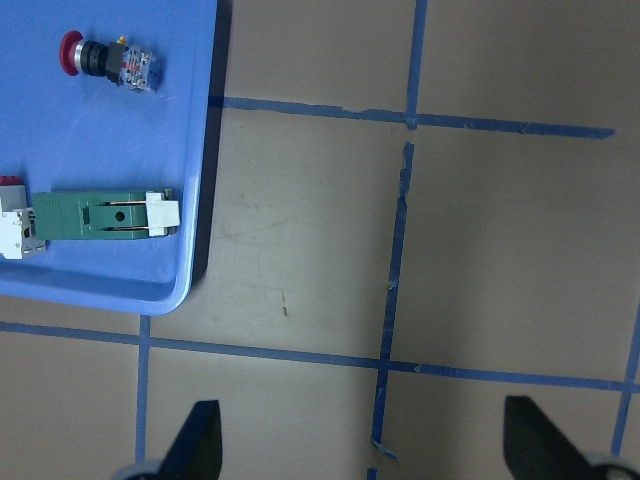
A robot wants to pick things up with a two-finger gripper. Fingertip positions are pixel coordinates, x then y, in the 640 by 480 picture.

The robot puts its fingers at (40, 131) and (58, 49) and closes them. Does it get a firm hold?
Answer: No

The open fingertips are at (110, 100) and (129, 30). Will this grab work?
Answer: Yes

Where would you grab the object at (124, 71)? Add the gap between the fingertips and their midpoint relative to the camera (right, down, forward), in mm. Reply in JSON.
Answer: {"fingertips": [[111, 96], [121, 34]], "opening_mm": 56, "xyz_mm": [-188, -161, 422]}

